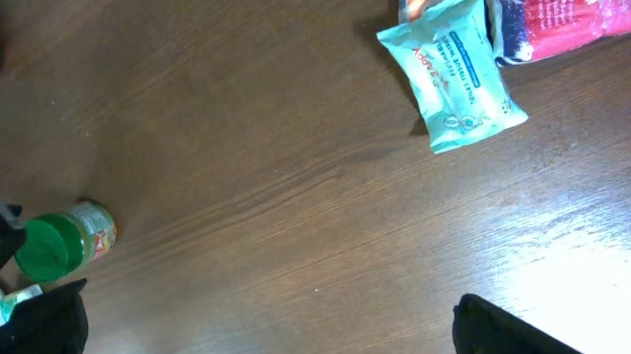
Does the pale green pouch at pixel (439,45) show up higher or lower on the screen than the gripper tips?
In the image, the pale green pouch at pixel (439,45) appears higher than the gripper tips.
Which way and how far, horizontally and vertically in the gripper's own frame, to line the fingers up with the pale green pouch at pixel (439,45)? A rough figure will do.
Move 134 mm to the right and 48 mm up.
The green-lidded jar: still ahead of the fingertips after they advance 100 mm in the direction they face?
yep
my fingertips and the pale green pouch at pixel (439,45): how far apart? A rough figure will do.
273 mm from the fingertips.
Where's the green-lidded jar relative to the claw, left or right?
left
